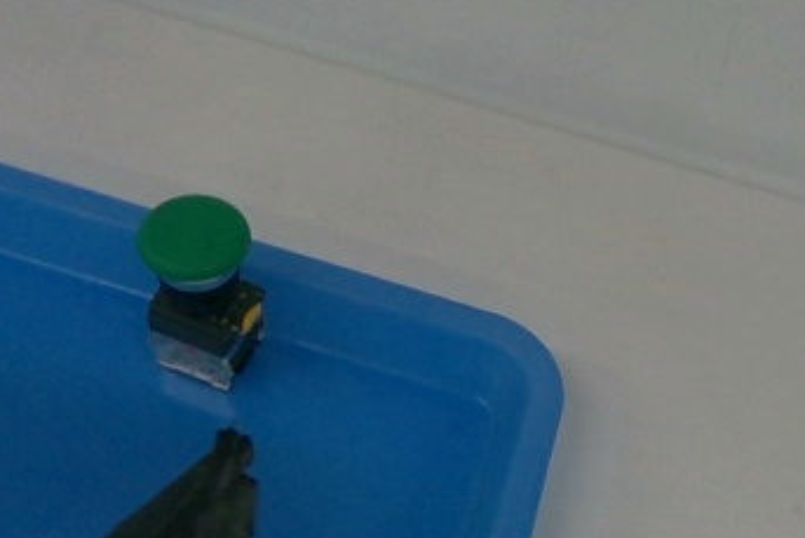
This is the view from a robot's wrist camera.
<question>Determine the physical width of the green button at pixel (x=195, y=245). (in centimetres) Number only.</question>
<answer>3.7</answer>
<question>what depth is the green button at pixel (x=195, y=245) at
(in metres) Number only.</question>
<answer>0.318</answer>
